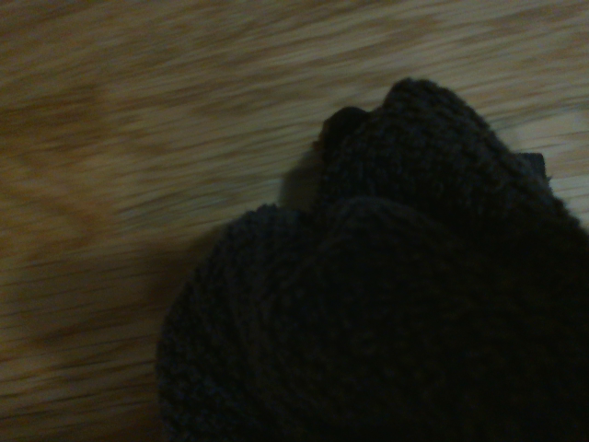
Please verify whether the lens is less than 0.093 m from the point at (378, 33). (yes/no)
No
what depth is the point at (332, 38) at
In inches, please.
Depth: 7.5 in.
